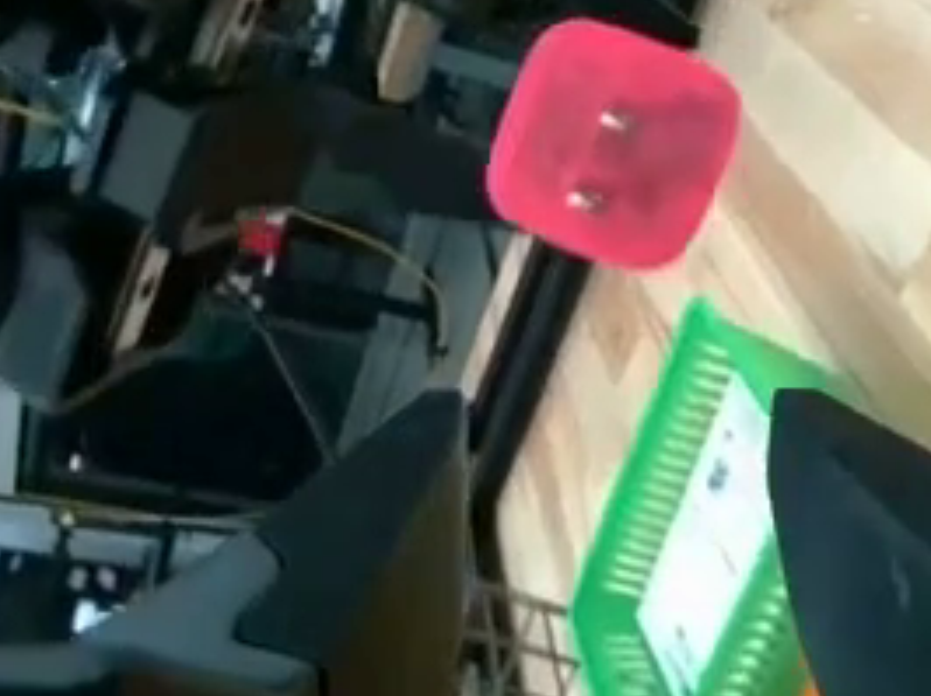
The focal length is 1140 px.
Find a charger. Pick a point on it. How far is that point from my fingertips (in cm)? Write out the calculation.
Where the fingertips would meet: pixel (630, 445), depth ≈ 11.0 cm
Charger: pixel (617, 141), depth ≈ 17.3 cm
Forward = object depth − fingertip depth = 17.3 − 11.0 = 6.3 cm
Right of the fingertips ≈ 0.4 cm
Down from the fingertips ≈ -3.5 cm
Straight-line distance = √(forward² + right² + down²) = √(6.3² + 0.4² + (-3.5)²) = 7.2 cm
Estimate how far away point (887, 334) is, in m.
0.399
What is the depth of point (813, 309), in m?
0.450
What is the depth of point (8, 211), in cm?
20.4
